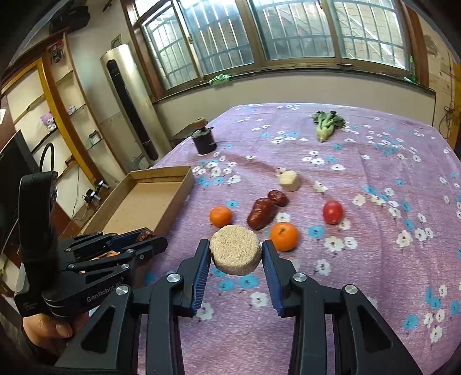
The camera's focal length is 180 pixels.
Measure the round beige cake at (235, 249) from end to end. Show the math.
Physical size ≈ 3.3 cm
Opposite edges: (235, 224), (235, 275)
Apparent size = 275 − 224 = 51 px
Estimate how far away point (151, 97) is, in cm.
171.9
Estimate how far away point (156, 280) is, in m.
0.22
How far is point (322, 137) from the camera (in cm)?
36.4
